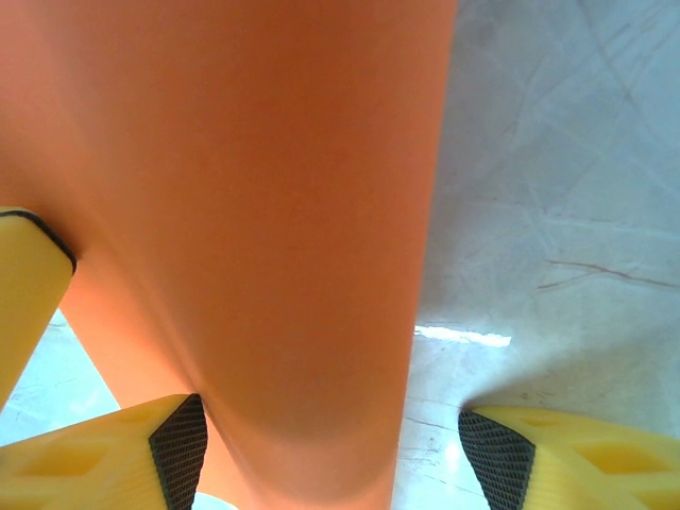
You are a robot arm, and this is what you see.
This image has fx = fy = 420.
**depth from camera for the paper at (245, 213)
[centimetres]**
6.6

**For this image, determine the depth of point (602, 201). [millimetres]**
53

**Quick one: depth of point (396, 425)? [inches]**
3.8

